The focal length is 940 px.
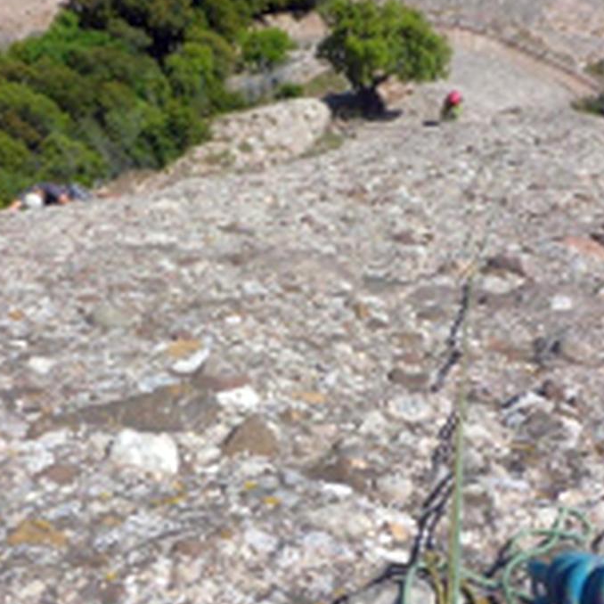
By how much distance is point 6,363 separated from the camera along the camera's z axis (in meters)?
4.57

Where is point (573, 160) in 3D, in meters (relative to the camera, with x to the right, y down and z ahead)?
(2.53, -1.32, 8.80)

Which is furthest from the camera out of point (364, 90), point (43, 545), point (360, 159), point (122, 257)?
point (364, 90)

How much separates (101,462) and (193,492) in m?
0.43

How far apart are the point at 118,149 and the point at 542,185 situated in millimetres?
12671

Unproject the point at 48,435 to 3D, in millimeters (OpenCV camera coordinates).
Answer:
(-1070, 562, 3965)

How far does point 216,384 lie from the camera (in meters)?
4.42

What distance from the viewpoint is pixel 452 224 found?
721 cm

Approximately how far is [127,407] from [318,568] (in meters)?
1.33

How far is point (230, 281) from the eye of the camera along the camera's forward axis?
5796 mm

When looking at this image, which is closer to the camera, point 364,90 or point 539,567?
point 539,567

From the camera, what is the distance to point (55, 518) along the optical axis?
11.2 feet

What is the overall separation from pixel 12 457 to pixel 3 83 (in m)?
20.2

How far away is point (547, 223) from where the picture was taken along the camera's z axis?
711 centimetres

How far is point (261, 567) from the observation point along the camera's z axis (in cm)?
324

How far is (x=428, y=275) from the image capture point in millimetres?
6219

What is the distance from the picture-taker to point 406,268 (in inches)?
250

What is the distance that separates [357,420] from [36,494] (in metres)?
1.45

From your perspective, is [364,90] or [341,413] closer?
[341,413]

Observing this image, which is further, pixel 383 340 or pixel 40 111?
pixel 40 111

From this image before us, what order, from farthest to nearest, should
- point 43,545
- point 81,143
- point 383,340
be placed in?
point 81,143 > point 383,340 > point 43,545

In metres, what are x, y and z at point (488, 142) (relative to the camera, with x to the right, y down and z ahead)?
(1.96, -1.68, 9.88)

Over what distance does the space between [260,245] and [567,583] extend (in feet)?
14.6
